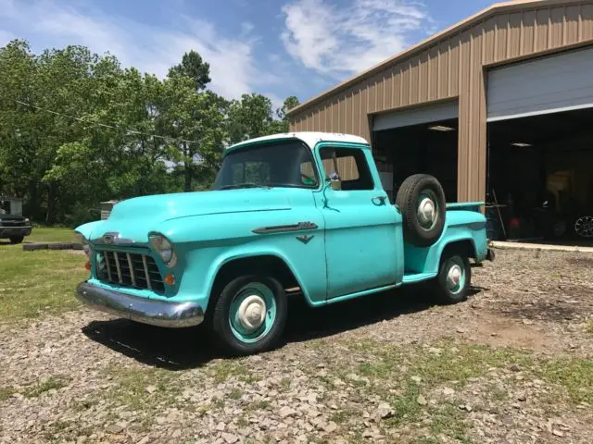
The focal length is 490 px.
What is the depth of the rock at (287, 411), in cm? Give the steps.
Edge pixels: (277, 413), (296, 411)
Actual size: about 12.7 cm
Size in pixels = sqrt((296 - 277)^2 + (413 - 411)^2) = 19 px
Distance = focal length * actual size / size in pixels = 490 * 12.7 / 19 = 327.5 cm
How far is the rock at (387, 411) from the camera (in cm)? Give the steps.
Edge pixels: (377, 410), (395, 410)
Actual size: about 12.2 cm
Size in pixels = 395 - 377 = 18 px
Distance = focal length * actual size / size in pixels = 490 * 12.2 / 18 = 332.1 cm
